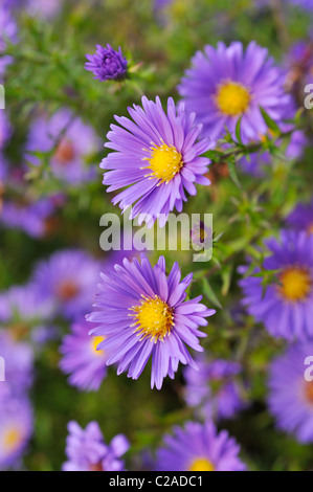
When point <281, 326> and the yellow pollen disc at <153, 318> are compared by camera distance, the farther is point <281, 326>.
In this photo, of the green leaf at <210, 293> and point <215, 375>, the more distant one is point <215, 375>.
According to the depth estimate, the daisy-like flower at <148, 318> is 19.2 centimetres from the camera.
